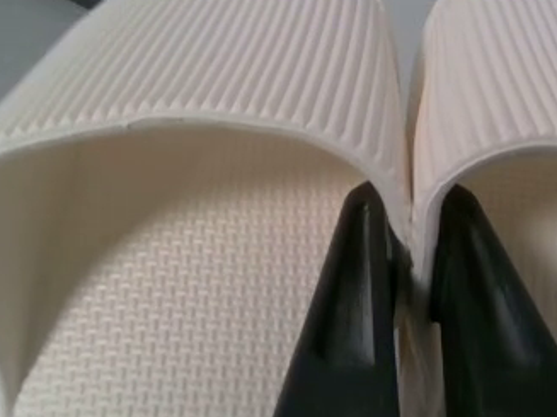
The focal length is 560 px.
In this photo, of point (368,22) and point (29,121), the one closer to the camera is point (29,121).
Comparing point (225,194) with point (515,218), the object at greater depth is point (225,194).
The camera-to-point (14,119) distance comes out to 5.0 in.
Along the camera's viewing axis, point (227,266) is 5.7 in out.
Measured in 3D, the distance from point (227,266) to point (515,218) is 2.8 in.
